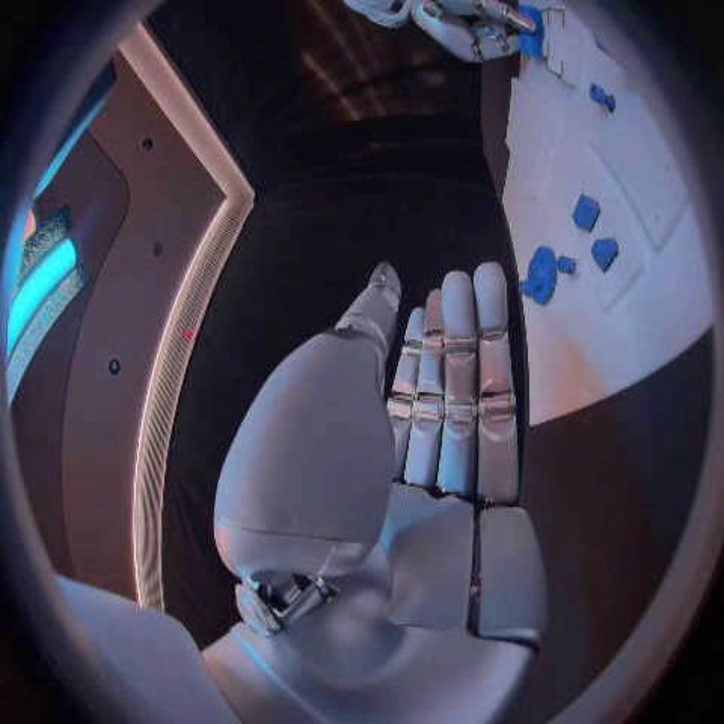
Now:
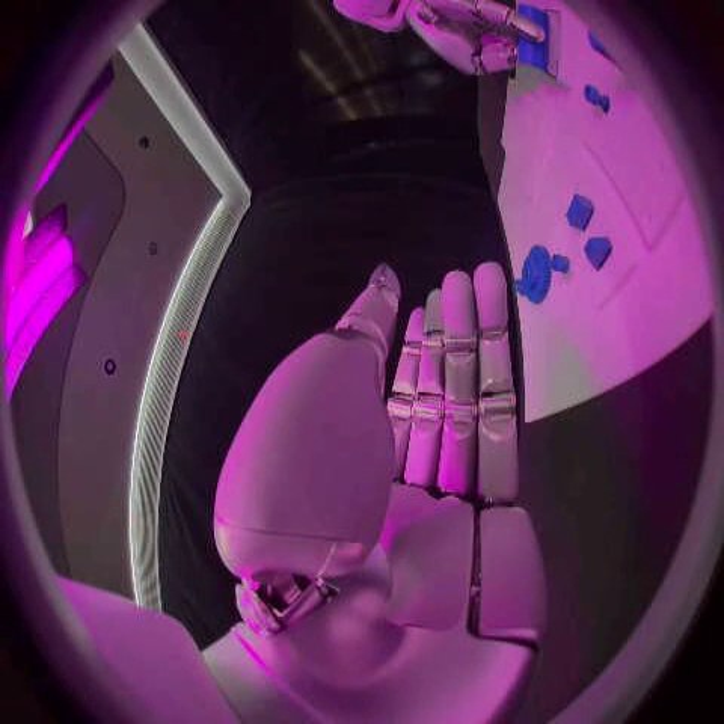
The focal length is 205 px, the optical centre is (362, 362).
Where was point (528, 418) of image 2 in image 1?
[533, 420]
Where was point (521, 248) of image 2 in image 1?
[525, 248]
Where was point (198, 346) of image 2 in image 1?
[201, 346]
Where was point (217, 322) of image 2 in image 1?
[221, 322]
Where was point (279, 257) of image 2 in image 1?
[283, 257]
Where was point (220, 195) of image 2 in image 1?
[224, 196]
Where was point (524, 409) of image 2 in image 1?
[528, 411]
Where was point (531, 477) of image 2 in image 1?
[536, 481]
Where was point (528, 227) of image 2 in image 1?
[533, 227]
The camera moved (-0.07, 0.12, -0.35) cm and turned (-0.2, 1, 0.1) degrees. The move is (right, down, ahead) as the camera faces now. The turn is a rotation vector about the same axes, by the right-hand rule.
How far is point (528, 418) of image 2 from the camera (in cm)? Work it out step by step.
Match in image 1: (533, 420)
Lens distortion: too large to triangulate
Estimated depth ≈ 22.9 cm
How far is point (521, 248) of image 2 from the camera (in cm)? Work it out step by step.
Match in image 1: (525, 248)
Lens distortion: too large to triangulate
Estimated depth ≈ 24.7 cm
